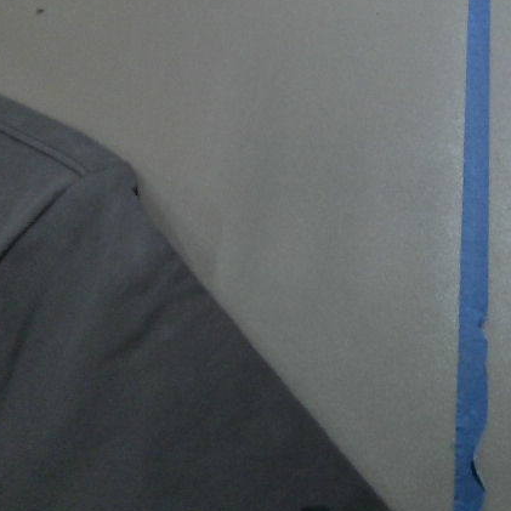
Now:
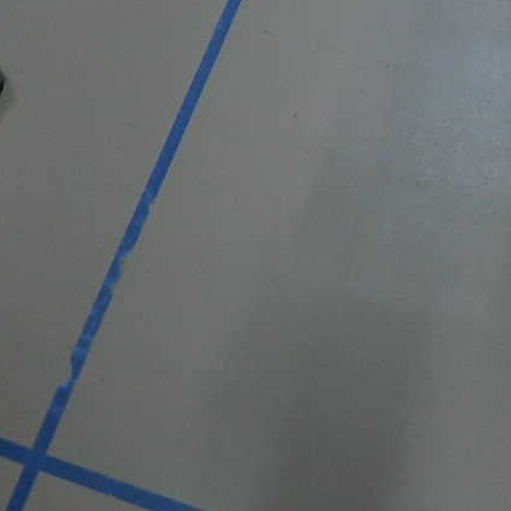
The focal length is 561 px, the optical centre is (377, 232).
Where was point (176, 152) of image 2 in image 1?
[485, 224]
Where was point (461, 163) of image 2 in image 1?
out of view
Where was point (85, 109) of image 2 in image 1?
[293, 190]
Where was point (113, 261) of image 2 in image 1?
[452, 464]
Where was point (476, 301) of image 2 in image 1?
out of view
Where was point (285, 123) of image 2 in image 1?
out of view
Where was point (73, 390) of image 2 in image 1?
out of view
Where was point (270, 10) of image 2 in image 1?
out of view
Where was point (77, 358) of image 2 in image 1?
out of view
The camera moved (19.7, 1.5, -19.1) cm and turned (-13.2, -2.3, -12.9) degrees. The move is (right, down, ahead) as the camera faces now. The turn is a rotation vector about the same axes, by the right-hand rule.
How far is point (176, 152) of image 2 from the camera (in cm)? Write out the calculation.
In image 1: (485, 224)
Lens distortion: small
With the camera's turn undone = (485, 224) rotated by (13.2, 2.3, 12.9) degrees = (525, 121)
Disparity in x = 525 − 176 = 349 px
Pixels from centre = 525 − 377 = 148 px
Depth = (focal length × move right − pixels from centre × move ahead) / disparity = (561 × 19.7 − 148 × (-19.1)) / 349 = (11051.7 − (-2826.8)) / 349 = 13878.5 / 349 = 39.8 cm
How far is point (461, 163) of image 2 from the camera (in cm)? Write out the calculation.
In image 1: out of view, so can't triangulate
Depth ≈ 39.2 cm
